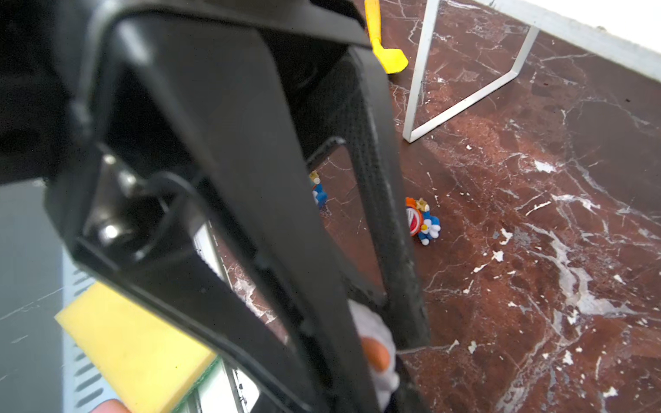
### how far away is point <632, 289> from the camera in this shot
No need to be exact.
From the lens, point <632, 289> is about 9 inches away.

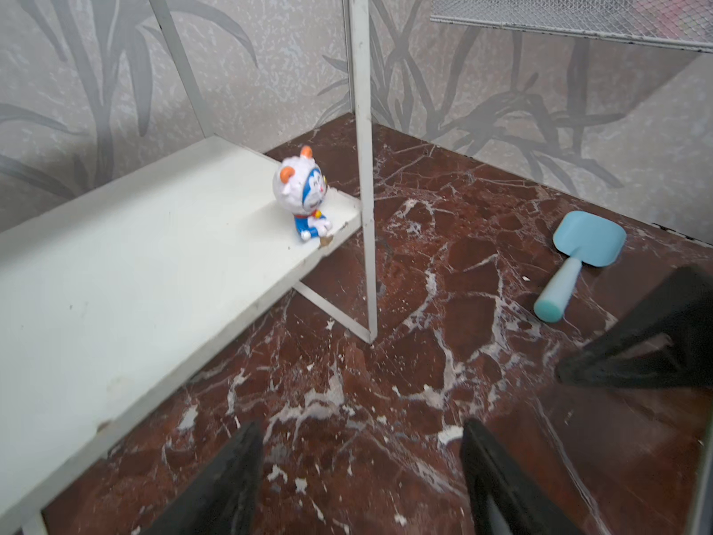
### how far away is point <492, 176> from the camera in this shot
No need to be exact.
From the lens, point <492, 176> is about 20 inches away.

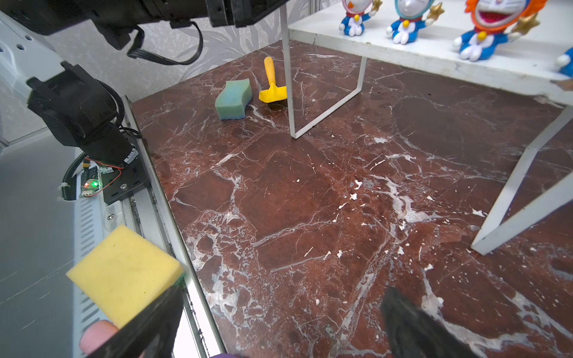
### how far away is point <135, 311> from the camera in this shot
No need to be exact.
From the lens, point <135, 311> is about 8 inches away.

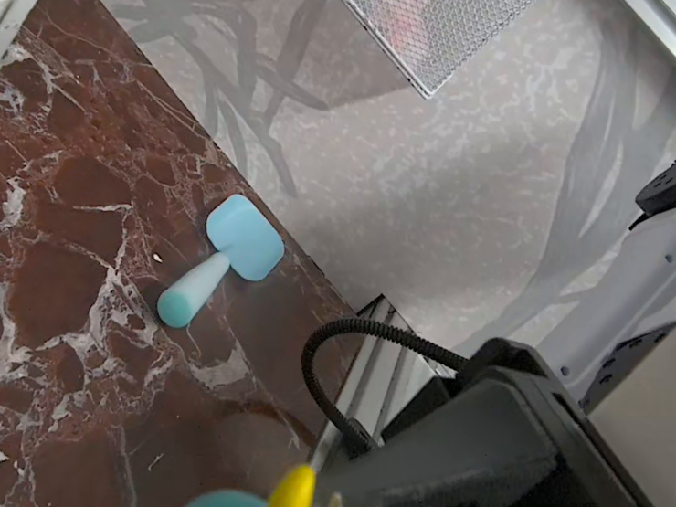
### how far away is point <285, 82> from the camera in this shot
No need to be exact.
From the lens, point <285, 82> is about 27 inches away.

